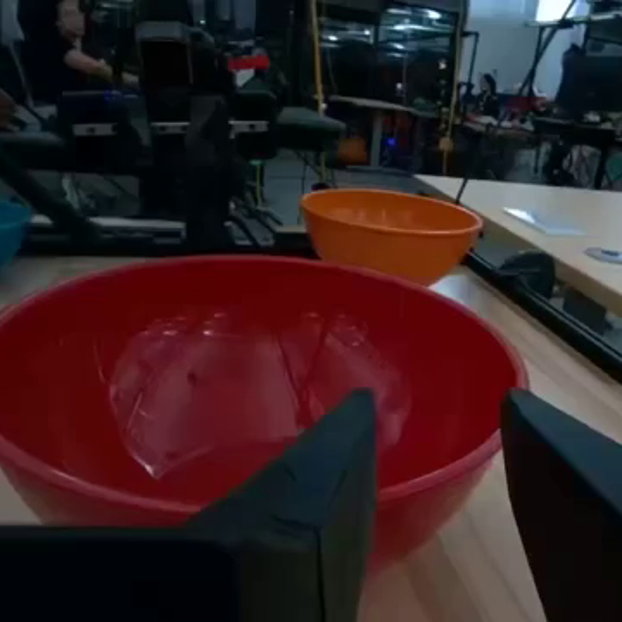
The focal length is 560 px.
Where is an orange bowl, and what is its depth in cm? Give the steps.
Pixel: (401, 234)
Opposite edges: (304, 214), (466, 250)
Apparent size = sqrt((466 - 304)**2 + (250 - 214)**2) = 166 px
Actual size ~ 18.4 cm
Distance = focal length * actual size / apparent size = 560 * 18.4 / 166 = 62.1 cm
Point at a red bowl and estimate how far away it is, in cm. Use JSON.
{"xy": [144, 380], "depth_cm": 30.7}
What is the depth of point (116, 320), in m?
0.30
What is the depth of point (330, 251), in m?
0.61
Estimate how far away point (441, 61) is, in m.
4.83
